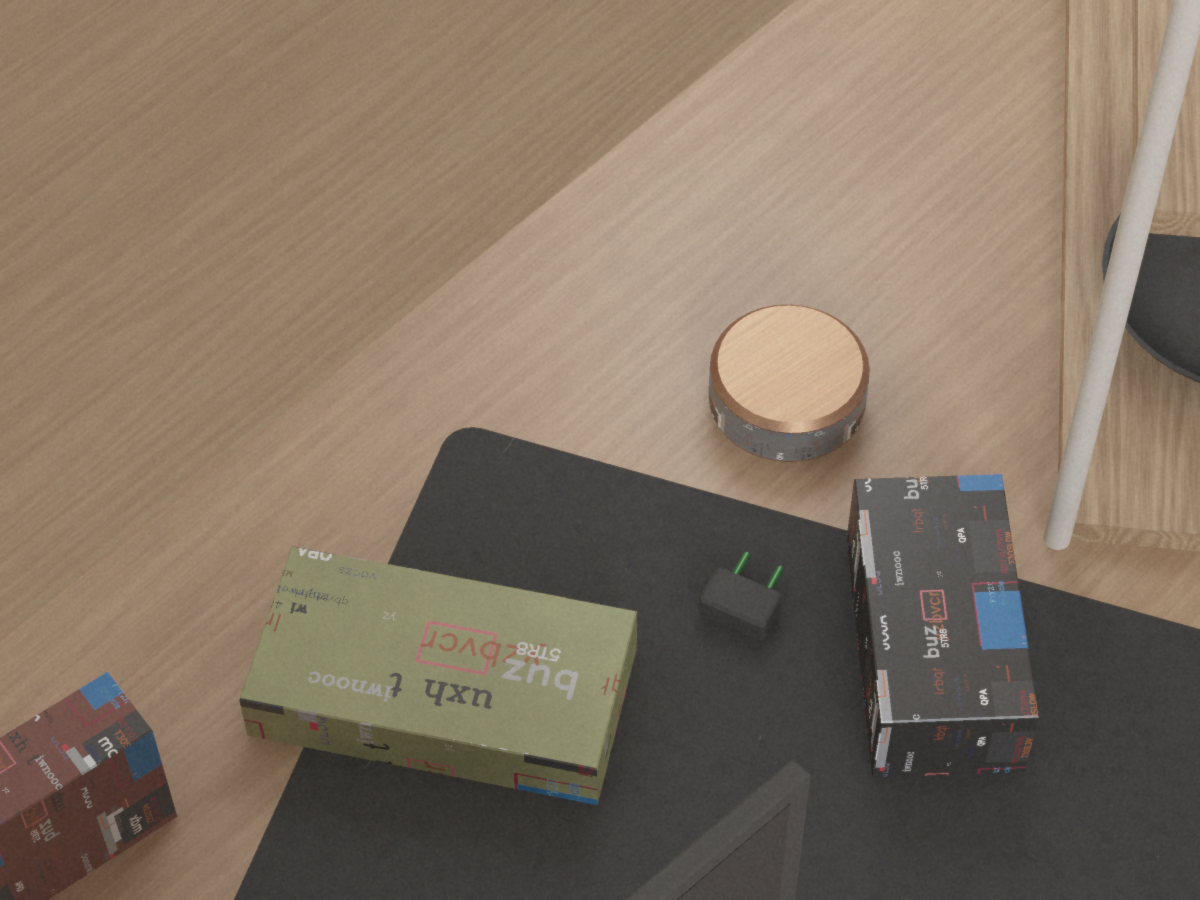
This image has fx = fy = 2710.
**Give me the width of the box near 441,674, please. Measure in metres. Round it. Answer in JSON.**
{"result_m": 0.1}

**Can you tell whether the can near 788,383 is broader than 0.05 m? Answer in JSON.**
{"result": true}

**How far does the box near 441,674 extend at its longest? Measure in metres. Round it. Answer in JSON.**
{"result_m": 0.2}

